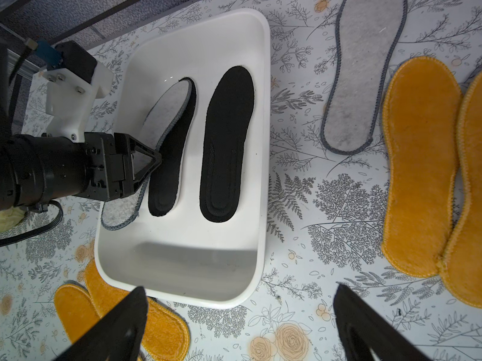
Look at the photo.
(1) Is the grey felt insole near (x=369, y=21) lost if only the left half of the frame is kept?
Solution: yes
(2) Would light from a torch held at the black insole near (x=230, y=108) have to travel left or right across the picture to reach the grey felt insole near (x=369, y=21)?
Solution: right
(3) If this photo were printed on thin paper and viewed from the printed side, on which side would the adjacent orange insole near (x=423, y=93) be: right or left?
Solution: right
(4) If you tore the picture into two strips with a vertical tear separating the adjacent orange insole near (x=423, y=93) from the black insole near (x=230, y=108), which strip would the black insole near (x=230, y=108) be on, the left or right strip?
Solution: left
